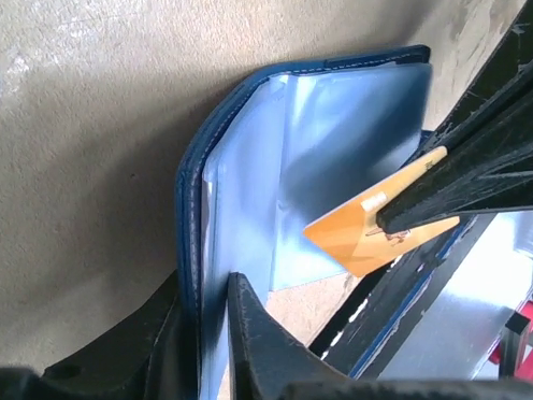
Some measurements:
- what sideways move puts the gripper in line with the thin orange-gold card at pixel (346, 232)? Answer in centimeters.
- Approximately 4.9 cm to the right.
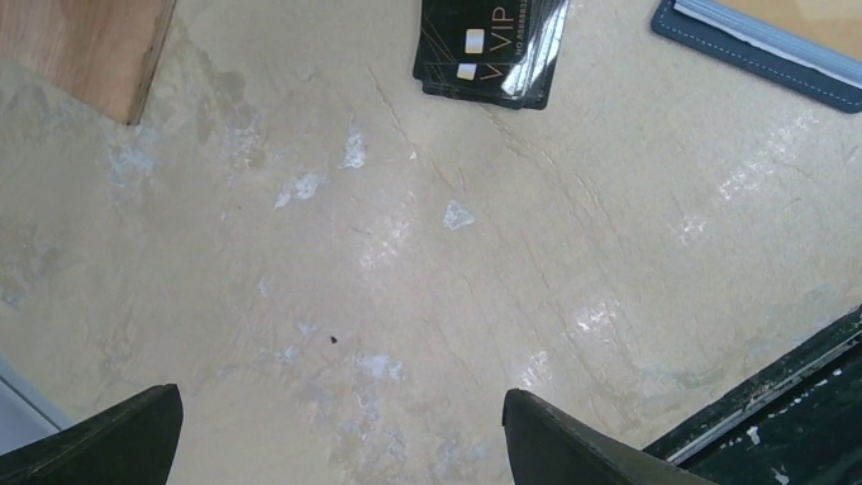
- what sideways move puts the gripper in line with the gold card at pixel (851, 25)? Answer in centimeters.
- Approximately 21.5 cm to the right.
